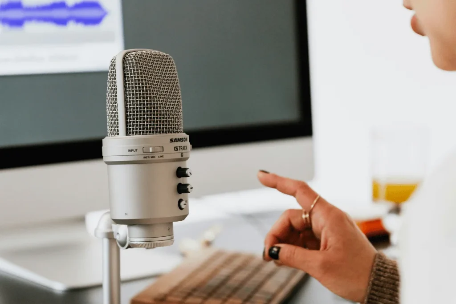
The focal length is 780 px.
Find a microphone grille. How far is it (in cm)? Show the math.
Position in the image: (146, 95)
Opposite edges: (144, 50), (147, 134)
Size in pixels = √((147 - 144)² + (134 - 50)²) = 84 px
Actual size ≈ 8.1 cm
Depth = focal length × actual size / size in pixels = 780 × 8.1 / 84 = 75.2 cm
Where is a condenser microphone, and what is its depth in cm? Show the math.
Position in the image: (145, 148)
Opposite edges: (142, 50), (149, 247)
Size in pixels = √((149 - 142)² + (247 - 50)²) = 197 px
Actual size ≈ 19.0 cm
Depth = focal length × actual size / size in pixels = 780 × 19.0 / 197 = 75.2 cm
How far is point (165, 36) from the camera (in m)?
1.016
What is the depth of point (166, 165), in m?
0.759
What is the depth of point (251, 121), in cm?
110.2
